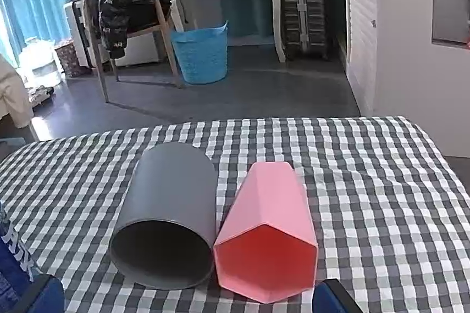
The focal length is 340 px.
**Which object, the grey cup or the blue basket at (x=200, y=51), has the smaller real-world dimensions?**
grey cup

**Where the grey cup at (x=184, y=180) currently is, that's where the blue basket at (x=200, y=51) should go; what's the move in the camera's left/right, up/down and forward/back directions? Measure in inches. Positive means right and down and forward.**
-2.5, 30.7, -63.9

